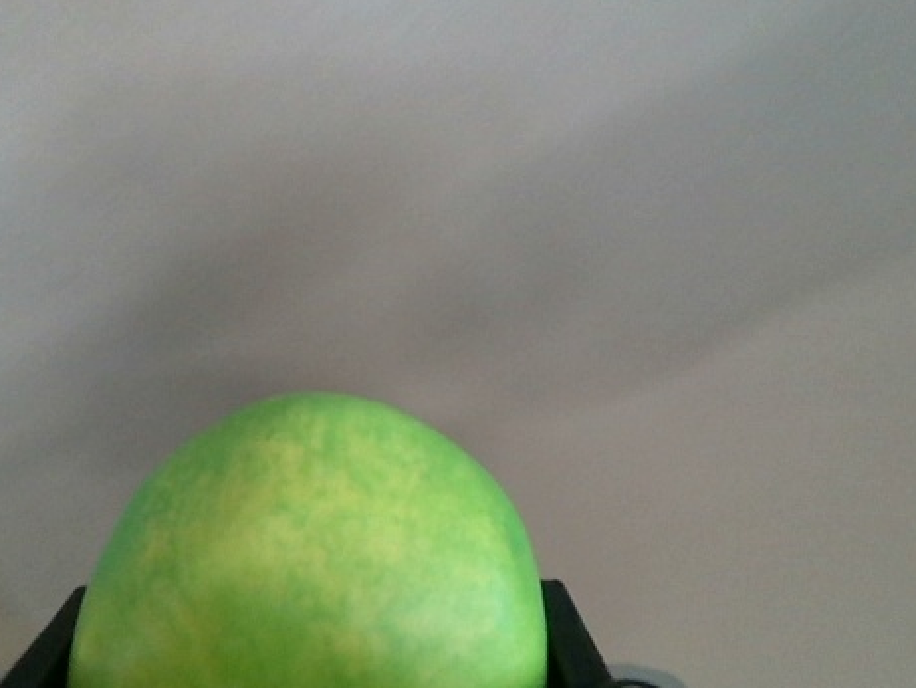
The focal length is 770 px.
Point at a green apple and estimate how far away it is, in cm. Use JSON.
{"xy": [312, 613], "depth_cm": 10.5}
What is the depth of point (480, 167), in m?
0.225
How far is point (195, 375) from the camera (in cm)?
24.7
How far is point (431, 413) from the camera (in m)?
0.255
